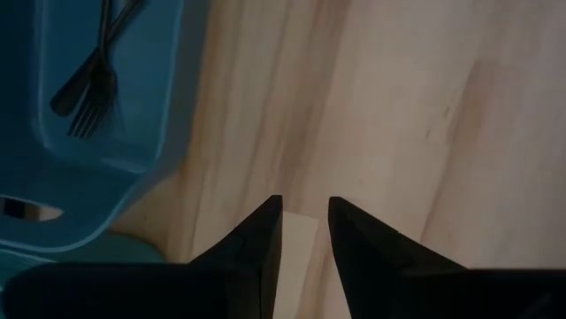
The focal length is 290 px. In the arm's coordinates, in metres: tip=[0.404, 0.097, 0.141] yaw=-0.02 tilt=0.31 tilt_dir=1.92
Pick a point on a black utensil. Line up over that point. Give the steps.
Black utensil: at (64, 102)
Spot straight below the gripper: (316, 173)
Offset right in the picture ≈ -0.231 m
Offset up in the picture ≈ 0.065 m
Picture right, in the arm's axes = (cos(yaw), sin(yaw)) = (cos(-0.02), sin(-0.02)) = (1.000, -0.020)
Picture up, in the arm's axes = (-sin(yaw), cos(yaw)) = (0.020, 1.000)
Move = offset right × picture right + offset up × picture up = -0.231 × (1.000, -0.020) + 0.065 × (0.020, 1.000) = (-0.230, 0.070) m
Target = tip + move = (0.404, 0.097) + (-0.230, 0.070) = (0.174, 0.167) m
Distance to move = √((-0.230)² + 0.070²) = 0.240 m
Lined up already (within 0.02 m)? 0.240 ≥ 0.02, so no
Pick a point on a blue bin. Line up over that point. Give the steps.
Blue bin: at (85, 177)
Spot straight below the gripper: (316, 173)
Offset right in the picture ≈ -0.200 m
Offset up in the picture ≈ -0.002 m
Picture right, in the arm's axes = (cos(yaw), sin(yaw)) = (cos(-0.02), sin(-0.02)) = (1.000, -0.020)
Picture up, in the arm's axes = (-sin(yaw), cos(yaw)) = (0.020, 1.000)
Move = offset right × picture right + offset up × picture up = -0.200 × (1.000, -0.020) + (-0.002) × (0.020, 1.000) = (-0.200, 0.002) m
Target = tip + move = (0.404, 0.097) + (-0.200, 0.002) = (0.204, 0.099) m
Distance to move = √((-0.200)² + 0.002²) = 0.200 m
Lined up already (within 0.02 m)? 0.200 ≥ 0.02, so no
